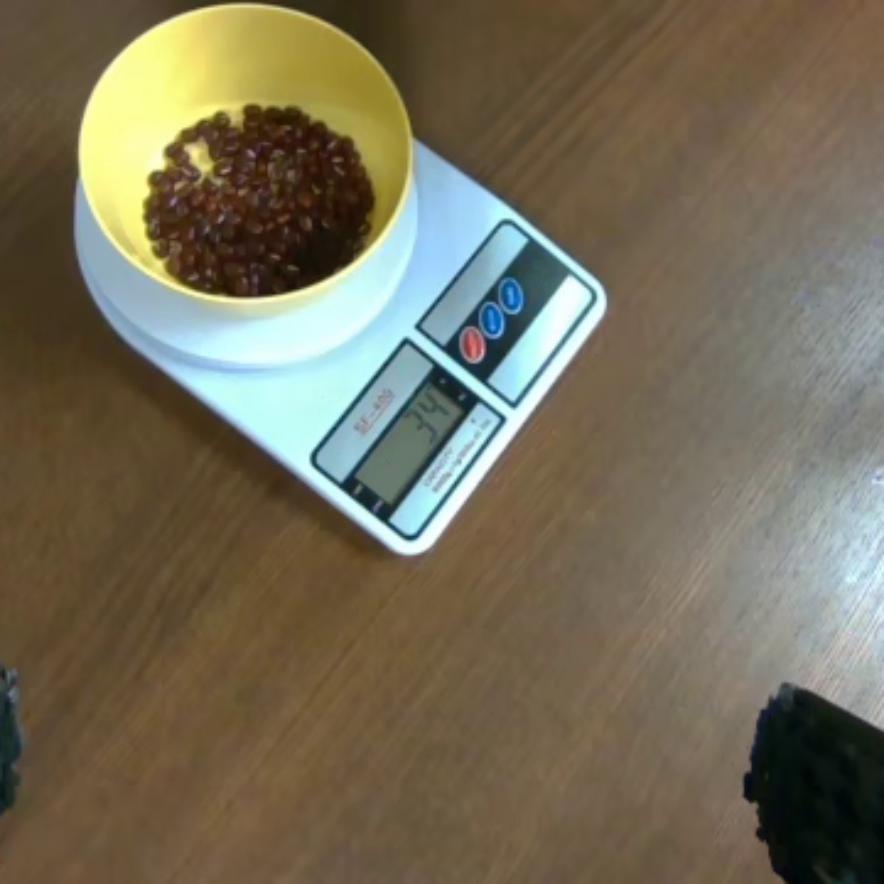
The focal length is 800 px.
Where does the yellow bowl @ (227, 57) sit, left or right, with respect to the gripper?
Left.
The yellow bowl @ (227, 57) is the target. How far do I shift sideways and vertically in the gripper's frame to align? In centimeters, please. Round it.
7 centimeters left, 7 centimeters up.
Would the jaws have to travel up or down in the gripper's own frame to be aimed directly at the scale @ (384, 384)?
Down.
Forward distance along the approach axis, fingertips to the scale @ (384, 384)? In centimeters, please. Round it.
24 centimeters.
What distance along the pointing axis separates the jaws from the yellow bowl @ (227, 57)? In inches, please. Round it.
11 inches.
